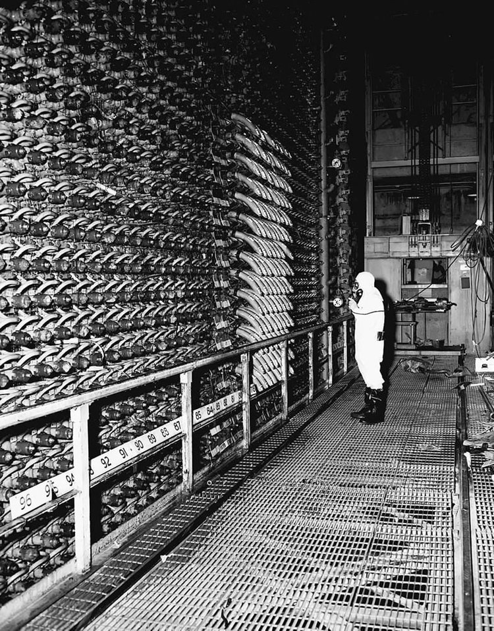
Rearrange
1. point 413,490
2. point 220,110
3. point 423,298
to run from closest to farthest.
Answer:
point 413,490, point 220,110, point 423,298

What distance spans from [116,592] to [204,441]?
251 centimetres

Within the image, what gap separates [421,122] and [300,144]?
26.0 ft

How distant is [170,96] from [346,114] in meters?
6.06

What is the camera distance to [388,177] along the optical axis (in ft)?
58.0

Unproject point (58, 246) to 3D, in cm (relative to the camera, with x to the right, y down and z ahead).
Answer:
(-107, -39, 333)

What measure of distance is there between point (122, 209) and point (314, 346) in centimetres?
405

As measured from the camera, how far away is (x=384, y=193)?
67.4ft

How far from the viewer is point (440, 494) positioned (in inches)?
155

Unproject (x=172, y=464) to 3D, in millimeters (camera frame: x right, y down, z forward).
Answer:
(-581, 1170, 4602)

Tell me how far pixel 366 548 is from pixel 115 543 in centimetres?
134

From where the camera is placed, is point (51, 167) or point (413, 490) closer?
point (51, 167)

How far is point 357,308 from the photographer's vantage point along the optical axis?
6.15 m

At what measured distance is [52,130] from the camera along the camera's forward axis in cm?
330

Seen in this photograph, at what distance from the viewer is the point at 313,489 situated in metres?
4.04

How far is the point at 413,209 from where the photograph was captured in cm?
1838

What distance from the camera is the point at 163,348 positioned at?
169 inches

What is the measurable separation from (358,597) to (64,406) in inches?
61.8

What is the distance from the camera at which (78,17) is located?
354 cm

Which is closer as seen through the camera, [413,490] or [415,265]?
[413,490]

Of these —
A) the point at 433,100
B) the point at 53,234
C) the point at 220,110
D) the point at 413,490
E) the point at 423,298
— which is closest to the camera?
the point at 53,234

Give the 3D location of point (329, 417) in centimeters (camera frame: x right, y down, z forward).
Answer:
(87, 109, 625)
